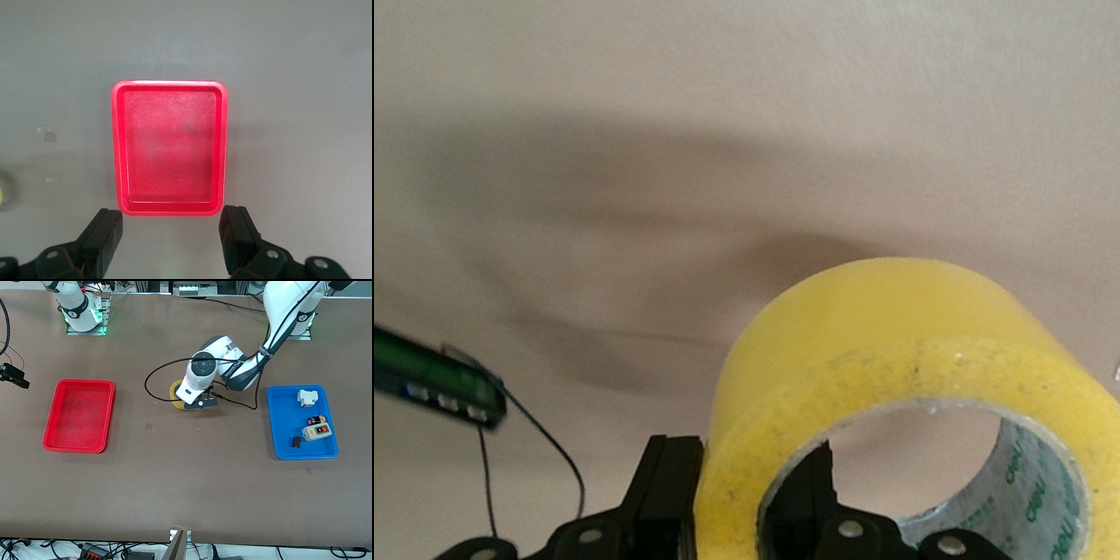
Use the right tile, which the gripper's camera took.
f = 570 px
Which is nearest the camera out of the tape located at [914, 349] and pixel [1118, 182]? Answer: Looks like the tape located at [914, 349].
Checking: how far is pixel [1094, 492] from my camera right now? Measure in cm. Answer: 11.3 cm from the camera.
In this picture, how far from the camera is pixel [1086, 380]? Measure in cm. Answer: Looks like 10.5 cm.
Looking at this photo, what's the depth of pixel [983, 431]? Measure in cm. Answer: Depth: 25.1 cm.
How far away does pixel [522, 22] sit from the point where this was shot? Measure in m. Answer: Maybe 0.198 m.
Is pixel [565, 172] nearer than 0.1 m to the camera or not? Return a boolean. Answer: false
